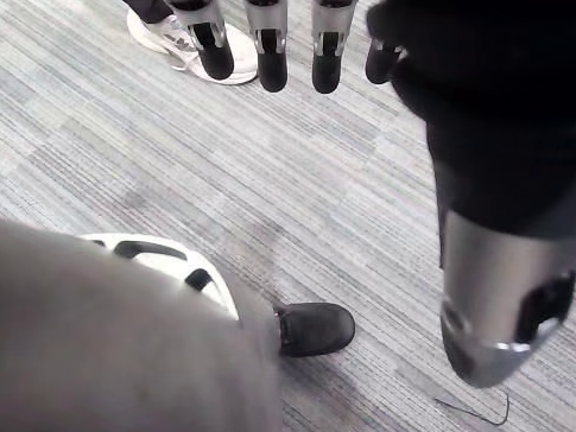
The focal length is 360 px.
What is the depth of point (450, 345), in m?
0.103
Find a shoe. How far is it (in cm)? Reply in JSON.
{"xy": [316, 330], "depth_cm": 50.1}
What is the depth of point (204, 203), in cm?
60.4
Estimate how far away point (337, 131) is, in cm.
68.0
